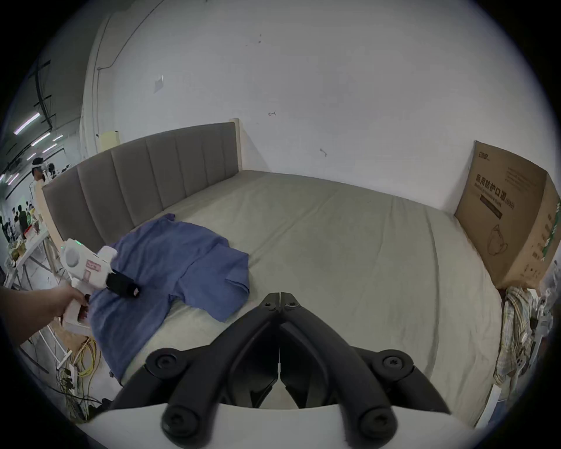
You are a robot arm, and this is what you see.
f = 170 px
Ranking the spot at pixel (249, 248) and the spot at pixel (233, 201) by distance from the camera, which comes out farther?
the spot at pixel (233, 201)
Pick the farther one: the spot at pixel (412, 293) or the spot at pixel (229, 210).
the spot at pixel (229, 210)
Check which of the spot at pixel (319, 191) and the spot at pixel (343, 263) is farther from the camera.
the spot at pixel (319, 191)
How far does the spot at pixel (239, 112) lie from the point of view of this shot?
37.7 in
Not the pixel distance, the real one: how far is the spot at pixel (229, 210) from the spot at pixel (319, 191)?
17.1 in
